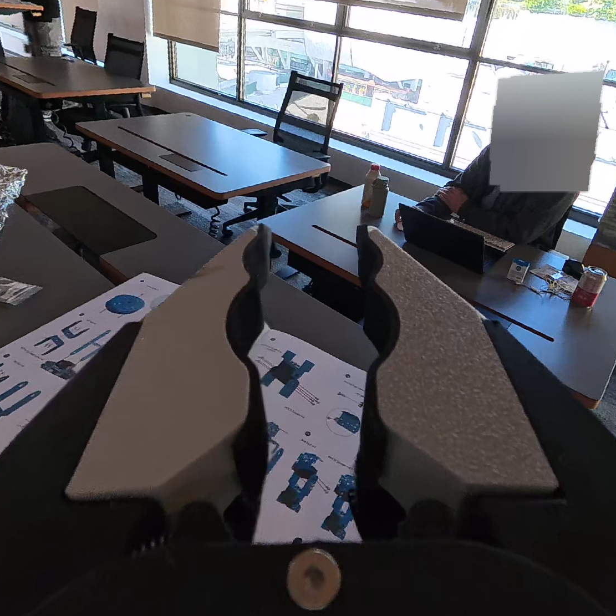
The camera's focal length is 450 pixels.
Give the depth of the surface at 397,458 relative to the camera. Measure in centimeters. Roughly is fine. 7 centimeters
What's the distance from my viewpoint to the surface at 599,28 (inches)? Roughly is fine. 97 inches
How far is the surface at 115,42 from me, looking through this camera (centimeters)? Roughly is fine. 323 centimeters
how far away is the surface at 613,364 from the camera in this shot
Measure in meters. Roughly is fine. 1.19 meters
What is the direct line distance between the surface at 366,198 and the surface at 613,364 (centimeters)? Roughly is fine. 109 centimeters
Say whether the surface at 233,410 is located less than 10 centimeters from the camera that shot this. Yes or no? yes
